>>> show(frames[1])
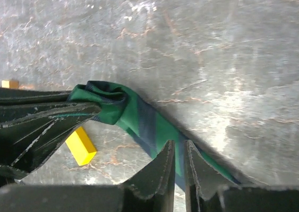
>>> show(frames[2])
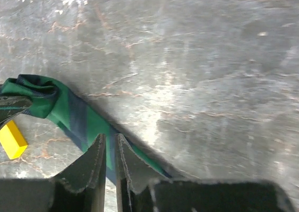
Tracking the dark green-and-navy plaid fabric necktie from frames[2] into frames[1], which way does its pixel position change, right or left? Right.
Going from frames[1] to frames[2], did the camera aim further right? Yes.
